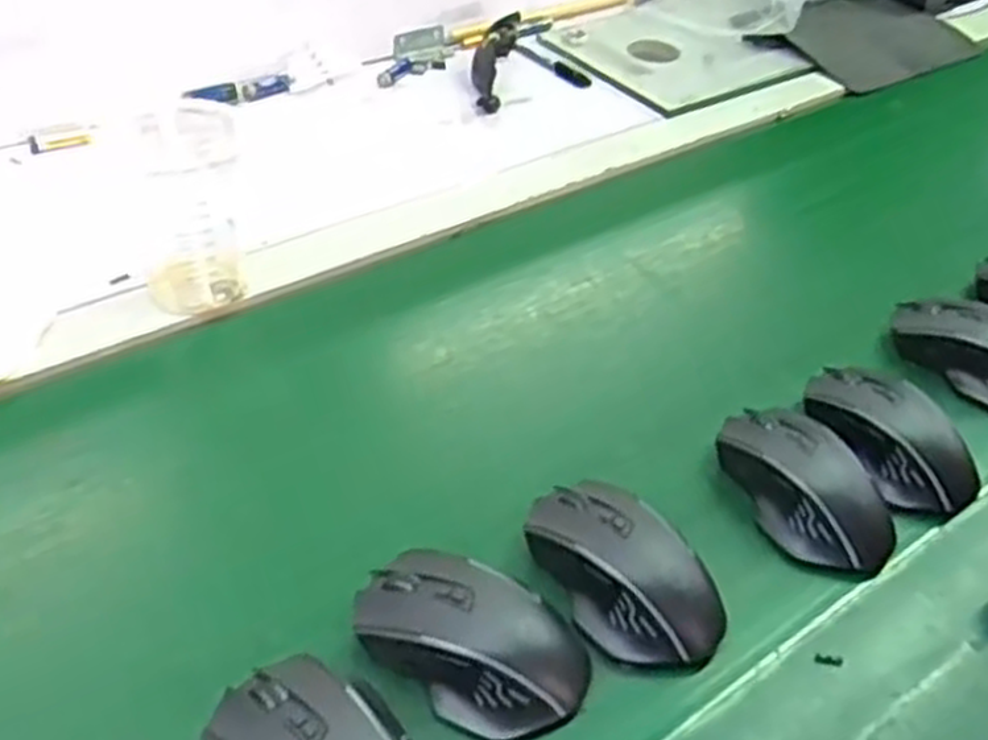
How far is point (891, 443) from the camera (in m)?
0.611
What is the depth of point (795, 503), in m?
0.576
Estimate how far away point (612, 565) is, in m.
0.517
